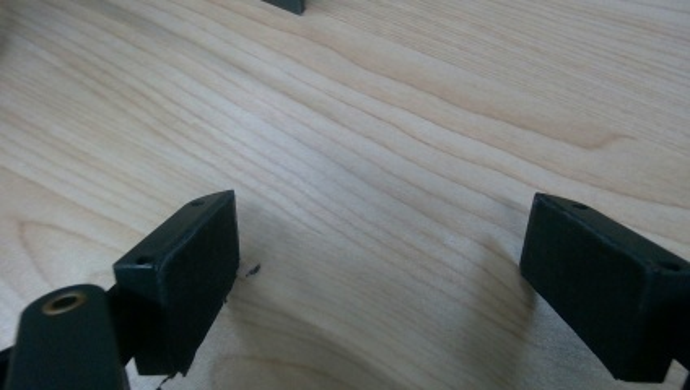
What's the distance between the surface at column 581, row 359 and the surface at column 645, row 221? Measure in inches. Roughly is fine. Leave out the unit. 2
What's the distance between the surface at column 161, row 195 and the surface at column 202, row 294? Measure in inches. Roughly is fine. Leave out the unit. 2
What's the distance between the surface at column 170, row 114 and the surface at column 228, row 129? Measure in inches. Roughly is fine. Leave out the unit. 1
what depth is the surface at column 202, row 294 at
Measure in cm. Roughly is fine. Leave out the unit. 7
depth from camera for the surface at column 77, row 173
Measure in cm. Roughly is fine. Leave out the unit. 12
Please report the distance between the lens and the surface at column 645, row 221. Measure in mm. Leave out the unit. 109
